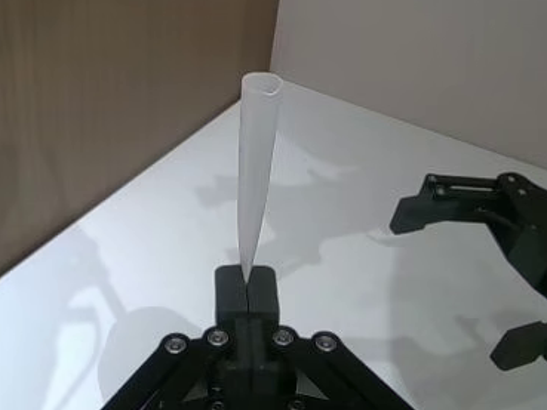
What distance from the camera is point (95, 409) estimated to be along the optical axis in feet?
1.352

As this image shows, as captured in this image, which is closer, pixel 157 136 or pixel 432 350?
pixel 432 350

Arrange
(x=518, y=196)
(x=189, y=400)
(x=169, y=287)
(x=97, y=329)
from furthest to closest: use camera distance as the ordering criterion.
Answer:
1. (x=169, y=287)
2. (x=97, y=329)
3. (x=518, y=196)
4. (x=189, y=400)

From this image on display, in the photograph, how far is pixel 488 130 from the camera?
0.733 m

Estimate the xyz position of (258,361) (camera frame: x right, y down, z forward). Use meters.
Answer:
(-0.004, 0.041, 0.156)

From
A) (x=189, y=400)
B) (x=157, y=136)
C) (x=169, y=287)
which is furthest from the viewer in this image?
(x=157, y=136)

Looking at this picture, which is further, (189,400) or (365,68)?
(365,68)

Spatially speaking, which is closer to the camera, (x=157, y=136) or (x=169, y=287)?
(x=169, y=287)

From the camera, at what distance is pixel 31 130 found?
1.478 feet

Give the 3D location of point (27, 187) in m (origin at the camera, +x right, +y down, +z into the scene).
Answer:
(-0.208, -0.015, 0.476)

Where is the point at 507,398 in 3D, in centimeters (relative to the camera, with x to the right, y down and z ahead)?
(17.5, 14.5, 46.6)

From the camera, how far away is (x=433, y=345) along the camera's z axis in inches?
19.56

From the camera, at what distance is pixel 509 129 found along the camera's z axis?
72.1 cm

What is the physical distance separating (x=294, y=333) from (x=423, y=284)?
0.411 meters

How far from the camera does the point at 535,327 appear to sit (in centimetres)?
24.6

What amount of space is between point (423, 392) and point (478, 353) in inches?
2.63

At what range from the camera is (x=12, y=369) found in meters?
0.422

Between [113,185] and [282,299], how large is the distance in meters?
0.215

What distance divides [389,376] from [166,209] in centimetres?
26.1

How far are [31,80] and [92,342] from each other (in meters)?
0.208

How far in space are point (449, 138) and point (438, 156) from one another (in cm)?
5.2

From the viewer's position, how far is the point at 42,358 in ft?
1.420

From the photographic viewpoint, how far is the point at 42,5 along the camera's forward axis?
402 mm
